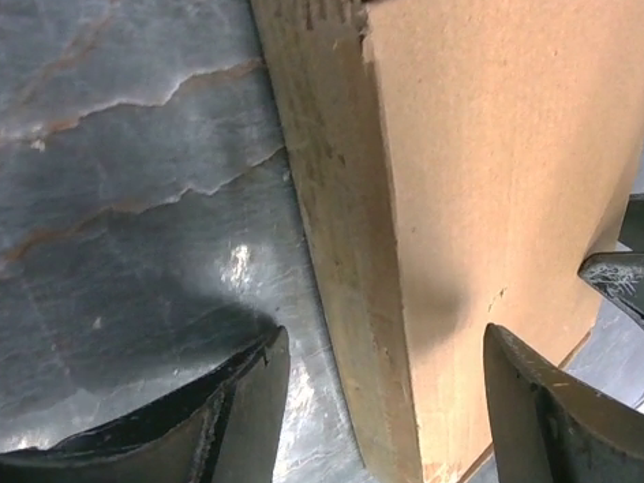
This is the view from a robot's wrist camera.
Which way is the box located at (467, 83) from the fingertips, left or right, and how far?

0.7 in to the right.

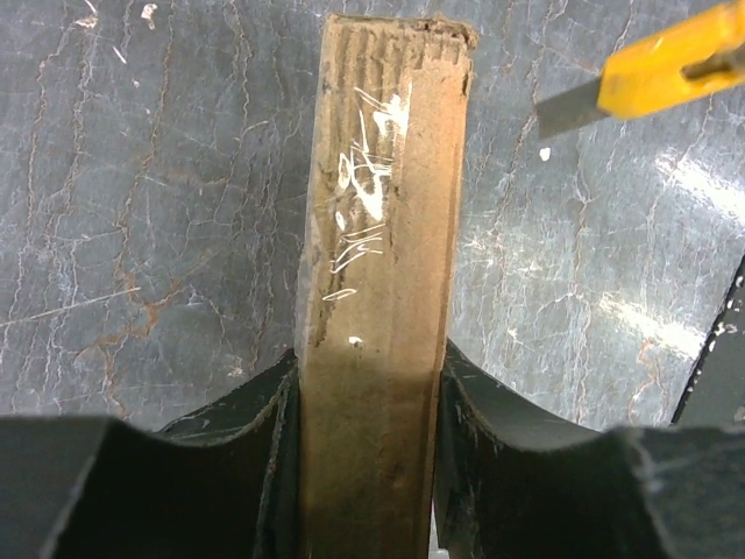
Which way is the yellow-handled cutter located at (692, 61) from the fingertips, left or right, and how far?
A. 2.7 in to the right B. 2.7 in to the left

A

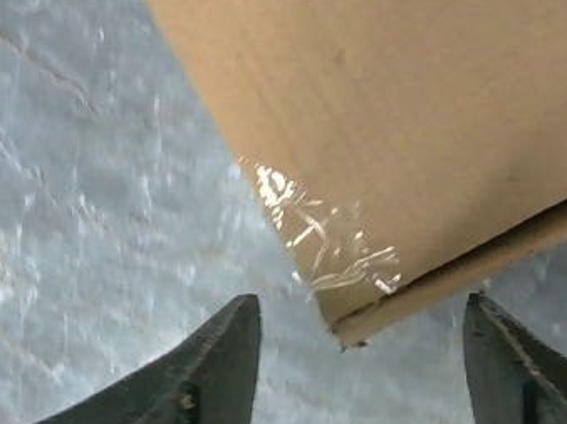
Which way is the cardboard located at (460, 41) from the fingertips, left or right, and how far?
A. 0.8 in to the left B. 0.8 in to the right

B

